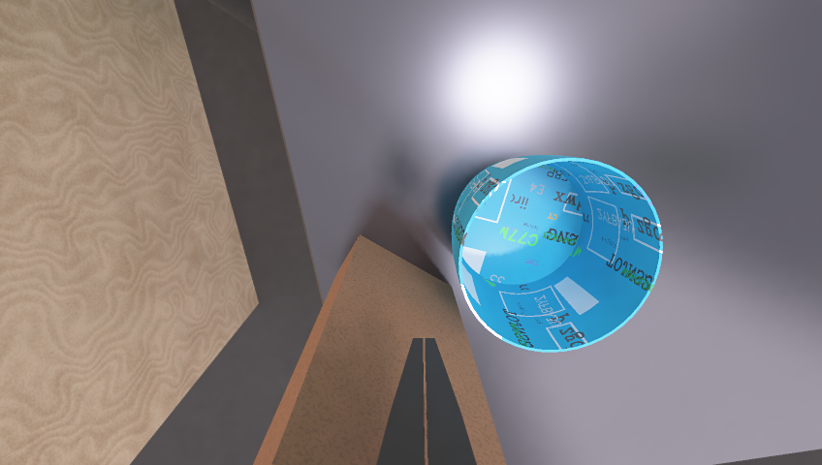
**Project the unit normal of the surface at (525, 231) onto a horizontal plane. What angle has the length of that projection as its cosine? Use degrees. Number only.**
90

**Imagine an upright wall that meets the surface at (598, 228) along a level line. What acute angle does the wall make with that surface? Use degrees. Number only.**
7

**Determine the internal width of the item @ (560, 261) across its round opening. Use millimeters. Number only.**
116

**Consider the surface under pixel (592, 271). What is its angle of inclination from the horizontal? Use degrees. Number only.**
84

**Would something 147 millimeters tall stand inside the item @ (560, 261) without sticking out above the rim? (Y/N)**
N

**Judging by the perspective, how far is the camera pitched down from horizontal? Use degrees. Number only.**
75

